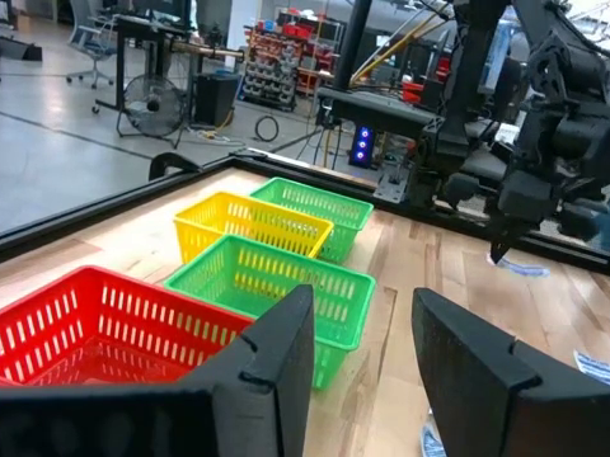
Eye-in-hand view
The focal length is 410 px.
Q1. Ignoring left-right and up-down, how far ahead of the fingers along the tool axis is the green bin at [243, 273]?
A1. Approximately 287mm.

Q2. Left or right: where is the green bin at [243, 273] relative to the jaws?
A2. Going by the photo, left.

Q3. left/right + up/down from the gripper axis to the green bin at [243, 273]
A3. You'd move 100mm to the left and 129mm down.

